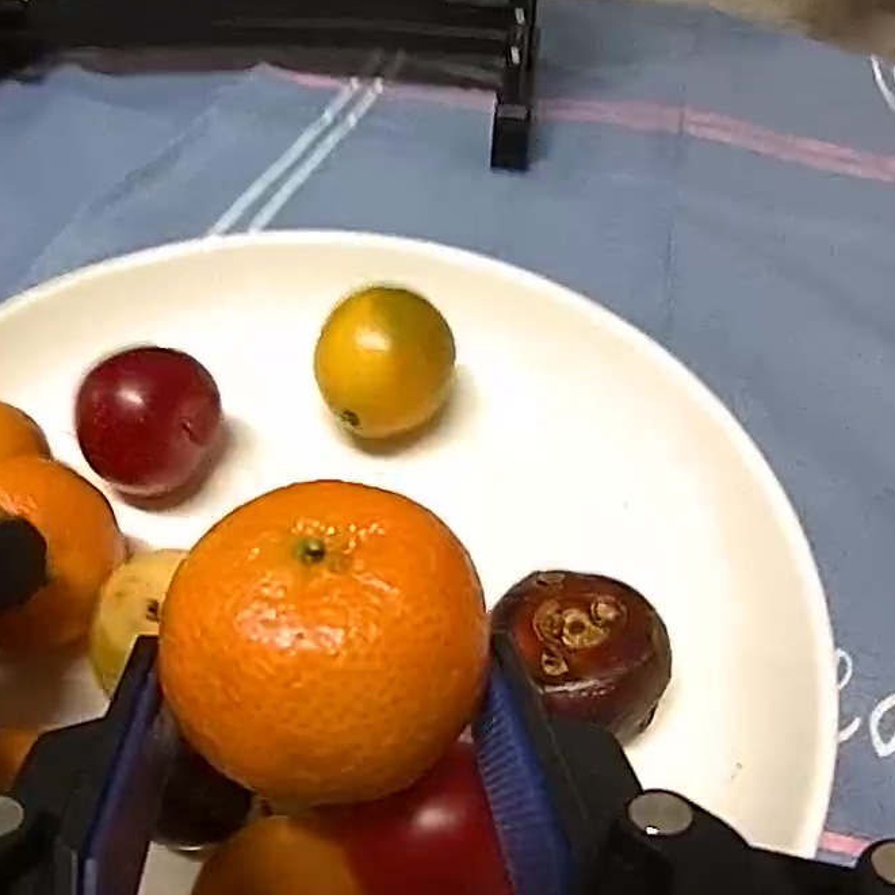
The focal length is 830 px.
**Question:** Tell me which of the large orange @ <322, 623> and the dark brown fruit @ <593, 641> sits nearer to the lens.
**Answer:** The large orange

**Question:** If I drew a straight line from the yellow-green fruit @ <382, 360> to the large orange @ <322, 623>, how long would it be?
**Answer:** 121 mm

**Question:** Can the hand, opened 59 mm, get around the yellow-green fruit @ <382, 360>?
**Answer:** Yep

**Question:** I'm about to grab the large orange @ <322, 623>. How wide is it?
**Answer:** 42 mm

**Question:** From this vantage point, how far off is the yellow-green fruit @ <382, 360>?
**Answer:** 210 mm

